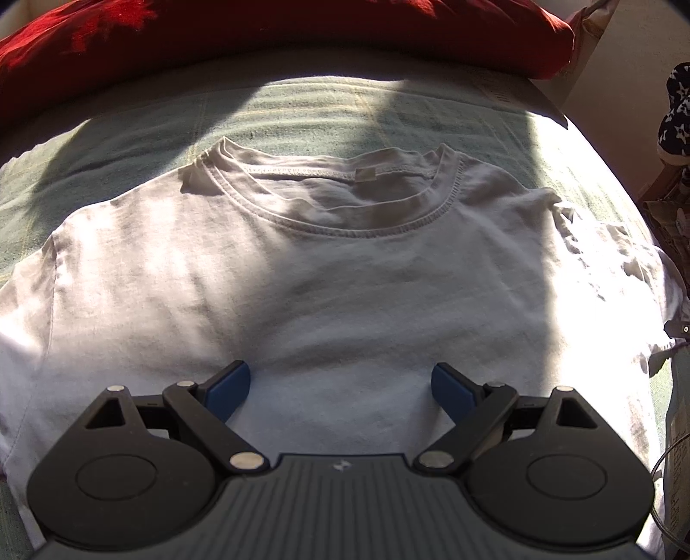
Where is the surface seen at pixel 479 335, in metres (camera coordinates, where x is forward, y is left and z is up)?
(0.169, -0.078, -0.025)

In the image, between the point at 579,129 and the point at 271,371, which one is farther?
the point at 579,129

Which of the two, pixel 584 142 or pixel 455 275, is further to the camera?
pixel 584 142

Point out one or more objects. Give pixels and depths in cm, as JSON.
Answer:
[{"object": "green checked bed cover", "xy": [301, 112], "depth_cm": 25.7}, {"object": "white T-shirt", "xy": [345, 275], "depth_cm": 17.5}, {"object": "red blanket", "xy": [258, 38], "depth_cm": 29.9}]

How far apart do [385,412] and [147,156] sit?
0.848 ft

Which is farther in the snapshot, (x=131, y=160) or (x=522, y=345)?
(x=131, y=160)

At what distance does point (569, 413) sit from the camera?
76mm

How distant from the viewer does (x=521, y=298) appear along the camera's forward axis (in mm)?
189

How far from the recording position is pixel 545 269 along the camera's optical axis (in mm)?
208

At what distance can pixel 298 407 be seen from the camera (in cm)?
13.9

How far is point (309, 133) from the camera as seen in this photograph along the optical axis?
24.1 centimetres

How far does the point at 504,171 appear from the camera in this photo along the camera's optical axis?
0.805 feet

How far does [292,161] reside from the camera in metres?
0.214

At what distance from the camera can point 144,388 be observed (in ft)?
0.433

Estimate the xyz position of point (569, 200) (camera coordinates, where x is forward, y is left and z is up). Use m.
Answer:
(0.270, -0.244, 0.098)

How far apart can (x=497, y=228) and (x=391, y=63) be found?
0.297 m

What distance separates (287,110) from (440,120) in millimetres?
156

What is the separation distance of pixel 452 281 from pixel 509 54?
51.5 centimetres
